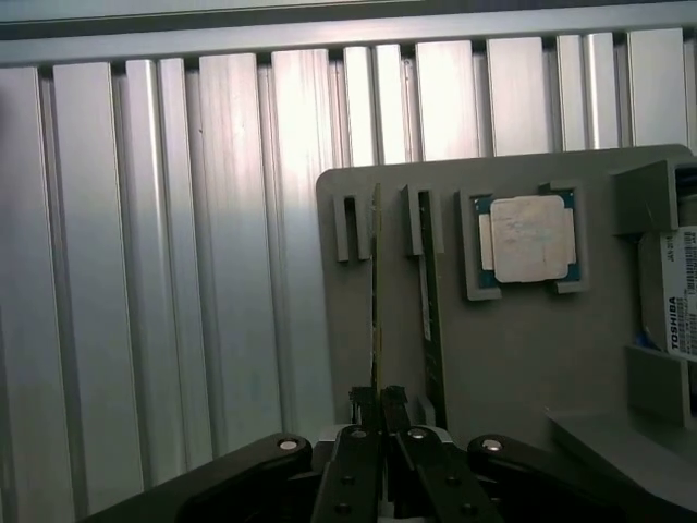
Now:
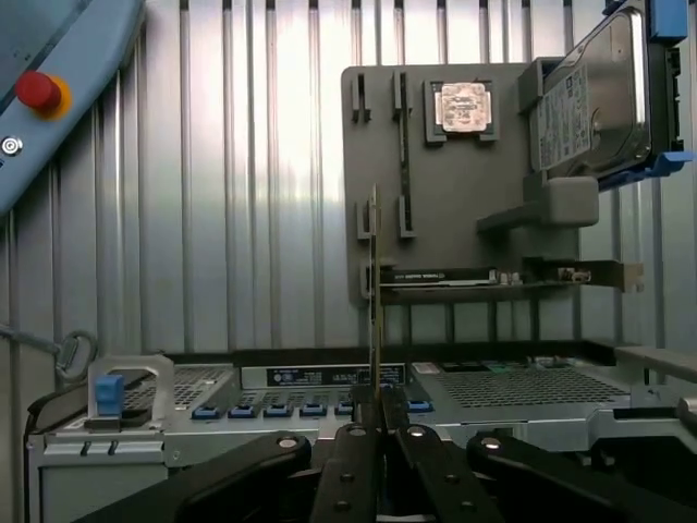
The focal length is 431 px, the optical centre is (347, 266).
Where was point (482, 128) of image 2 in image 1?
[562, 273]
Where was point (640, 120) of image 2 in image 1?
out of view
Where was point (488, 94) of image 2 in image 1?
[569, 213]
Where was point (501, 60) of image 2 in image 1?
[584, 142]
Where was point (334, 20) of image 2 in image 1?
[301, 83]
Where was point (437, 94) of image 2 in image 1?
[482, 217]
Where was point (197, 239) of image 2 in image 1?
[91, 464]
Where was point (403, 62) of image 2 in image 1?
[419, 151]
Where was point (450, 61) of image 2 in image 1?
[498, 146]
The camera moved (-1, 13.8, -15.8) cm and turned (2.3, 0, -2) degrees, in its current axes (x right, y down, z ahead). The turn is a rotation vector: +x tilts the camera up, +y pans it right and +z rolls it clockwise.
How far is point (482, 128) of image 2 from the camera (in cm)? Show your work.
In image 1: (562, 273)
Lens distortion: small
Without the rotation = (562, 273) rotated by (-2.3, 0, 2) degrees = (562, 298)
Disparity in y = 298 − 128 = 170 px
Pixels from centre = 298 − 266 = 32 px
Depth = (focal length × move down − pixels from centre × move ahead) ÷ disparity = (431 × 13.8 − 32 × (-15.8)) ÷ 170 = (5947.8 − (-505.6)) ÷ 170 = 6453.4 ÷ 170 = 38.0 cm
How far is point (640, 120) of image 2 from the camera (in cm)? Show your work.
In image 1: out of view, so can't triangulate
Estimated depth ≈ 24.7 cm
